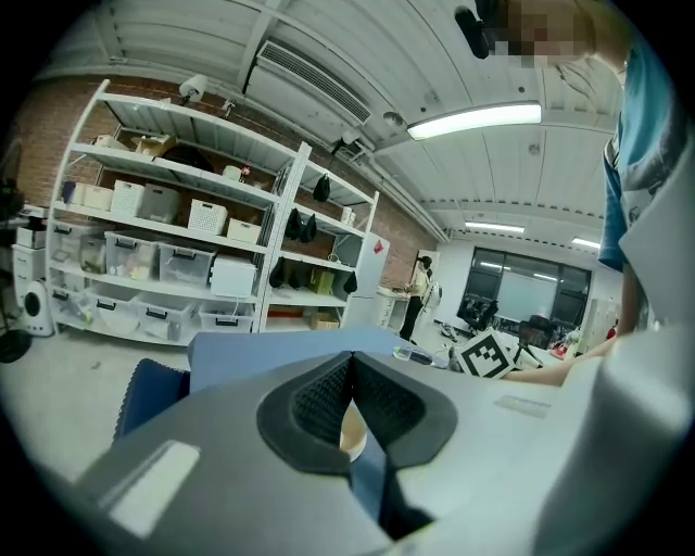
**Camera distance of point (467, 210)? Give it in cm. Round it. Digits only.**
265

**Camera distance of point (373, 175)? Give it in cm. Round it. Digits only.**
221

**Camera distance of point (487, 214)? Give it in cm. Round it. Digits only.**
276

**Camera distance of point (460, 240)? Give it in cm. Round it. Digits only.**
435

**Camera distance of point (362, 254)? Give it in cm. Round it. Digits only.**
188

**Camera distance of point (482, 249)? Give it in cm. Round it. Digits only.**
397

